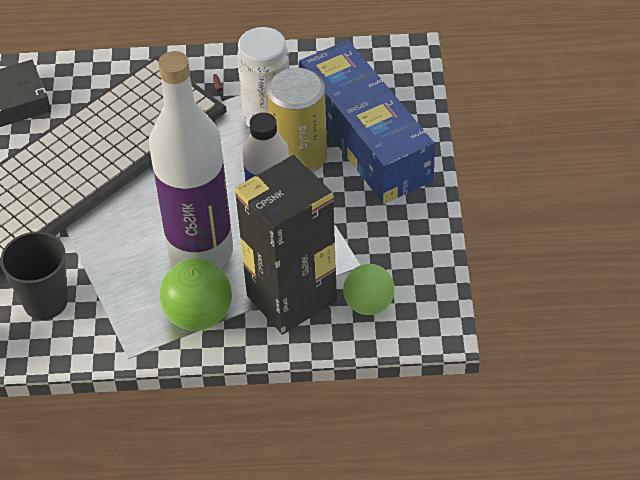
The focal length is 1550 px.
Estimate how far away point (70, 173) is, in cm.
184.7
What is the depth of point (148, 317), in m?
1.733
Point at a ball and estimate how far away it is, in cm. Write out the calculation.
Location: (368, 289)
Opposite edges: (343, 289), (393, 289)
Size in the image = 393 - 343 = 50 px
Real size ~ 5.5 cm
Depth = focal length * real size / size in the image = 1550 * 5.5 / 50 = 170.5 cm
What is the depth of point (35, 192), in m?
1.830
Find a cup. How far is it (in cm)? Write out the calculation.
Location: (37, 265)
Opposite edges: (21, 235), (60, 313)
Size in the image = sqrt((60 - 21)**2 + (313 - 235)**2) = 87 px
Real size ~ 9.8 cm
Depth = focal length * real size / size in the image = 1550 * 9.8 / 87 = 174.6 cm
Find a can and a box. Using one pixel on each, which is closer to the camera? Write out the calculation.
Can: at (300, 114), depth ~ 177.0 cm
Box: at (287, 243), depth ~ 160.0 cm
Compare the depths: 160.0 < 177.0
Closer: box
